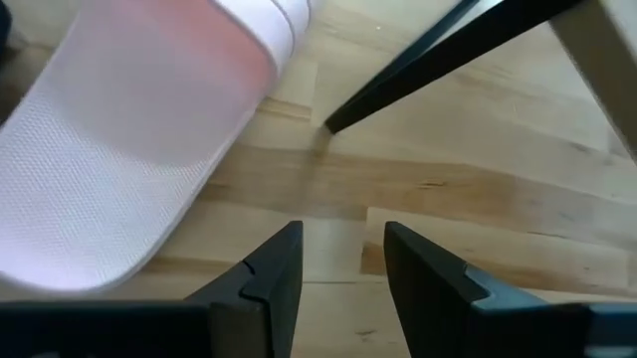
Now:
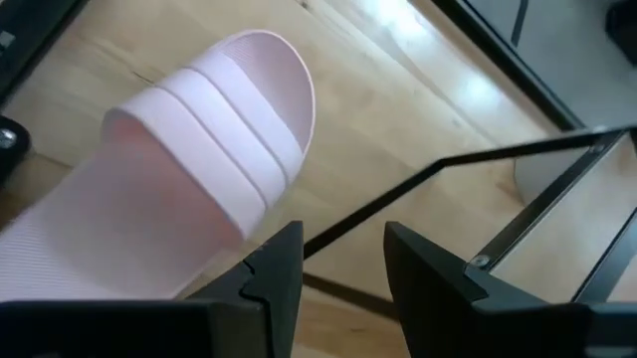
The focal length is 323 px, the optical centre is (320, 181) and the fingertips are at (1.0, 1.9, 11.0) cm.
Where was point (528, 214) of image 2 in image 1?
out of view
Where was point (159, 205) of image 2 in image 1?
[170, 57]
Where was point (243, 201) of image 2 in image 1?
[267, 16]
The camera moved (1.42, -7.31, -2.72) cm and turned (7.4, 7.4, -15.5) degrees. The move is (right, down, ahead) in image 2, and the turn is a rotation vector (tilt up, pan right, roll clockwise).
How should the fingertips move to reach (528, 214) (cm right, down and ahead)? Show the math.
In image 1: out of view, so can't triangulate
Depth by eye ≈ 14.4 cm
Right of the camera = (x - centre x) × depth / focal length = (528 - 320) × 14.4 / 323 = 9.3 cm
Down from the camera = (y - centre y) × depth / focal length = (214 - 181) × 14.4 / 323 = 1.5 cm
Offset = (right, down, depth) - fingertips = (9.3, 1.5, 14.4) - (1.0, 1.9, 11.0) = (8.3, -0.4, 3.4) cm
If I closed now, would that point be between the fingertips? no
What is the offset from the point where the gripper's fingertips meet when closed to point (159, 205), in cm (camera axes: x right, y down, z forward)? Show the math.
In image 1: (170, 57)
Lens distortion: small
Without the rotation = (170, 57) rotated by (-7.4, -7.4, 15.5) degrees = (160, 55)
Shift in y = 55 - 205 = -150 px
Pixels from centre = 55 - 181 = -126 px
Depth = (focal length × move down - pixels from centre × move ahead) / shift = (323 × (-7.31) - (-126) × (-2.72)) / (-150) = (-2361.13 - 342.72) / (-150) = -2703.85 / (-150) = 18.0 cm
Right of the camera = (x - centre x) × depth / focal length = (159 - 320) × 18.0 / 323 = -9.0 cm
Down from the camera = (y - centre y) × depth / focal length = (205 - 181) × 18.0 / 323 = 1.3 cm
Offset = (right, down, depth) - fingertips = (-9.0, 1.3, 18.0) - (1.0, 1.9, 11.0) = (-10.0, -0.6, 7.0) cm
If I closed now, would that point be between the fingertips? no
